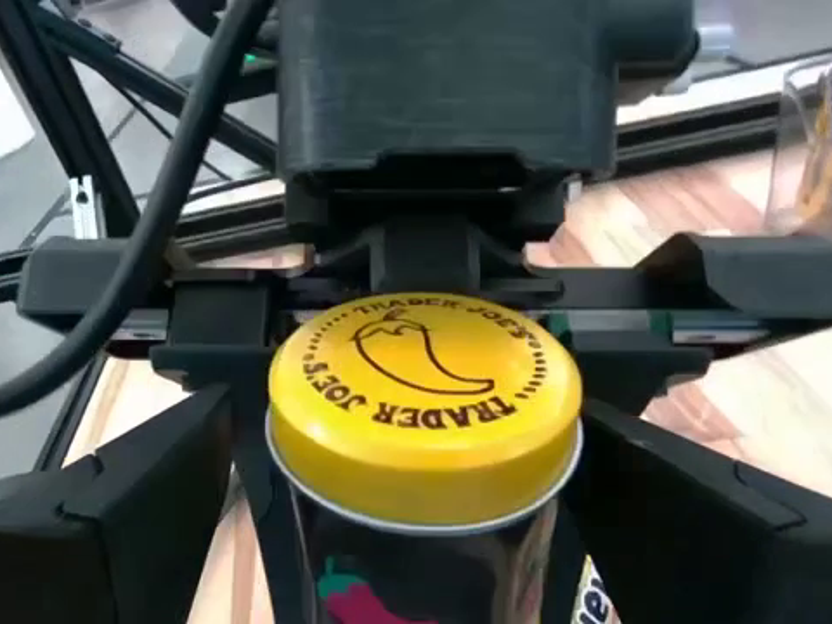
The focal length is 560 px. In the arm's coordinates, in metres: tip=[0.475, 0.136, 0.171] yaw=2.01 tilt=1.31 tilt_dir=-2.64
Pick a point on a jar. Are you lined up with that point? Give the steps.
Jar: at (422, 434)
Going straight down, the gripper lands at: (396, 409)
Error right in the picture ≈ 0.005 m
Error up in the picture ≈ -0.028 m
Picture right, in the arm's axes = (cos(yaw), sin(yaw)) = (cos(2.01), sin(2.01)) = (-0.425, 0.905)
Picture up, in the arm's axes = (-sin(yaw), cos(yaw)) = (-0.905, -0.425)
Move = error right · picture right + error up · picture up = 0.005 · (-0.425, 0.905) + (-0.028) · (-0.905, -0.425) = (0.023, 0.016) m
Goal = tip + move = (0.475, 0.136) + (0.023, 0.016) = (0.498, 0.152) m
Length of the move = √(0.023² + 0.016²) = 0.028 m
Lined up (within 0.02 m)? 0.028 ≥ 0.02, so no
